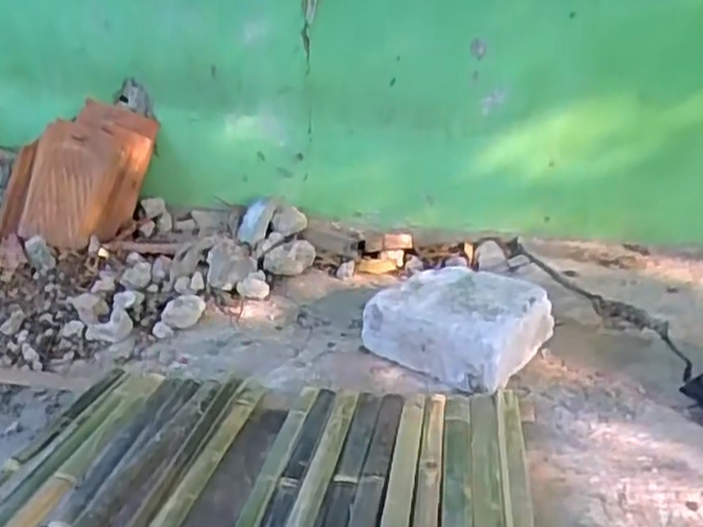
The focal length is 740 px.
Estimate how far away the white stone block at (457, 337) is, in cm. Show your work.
Opposite edges: (366, 303), (540, 348)
Real size ≈ 27.1 cm
Size in the image = √((540 - 366)² + (348 - 303)²) = 180 px
Distance from the camera = focal length × real size / size in the image = 740 × 27.1 / 180 = 111.4 cm
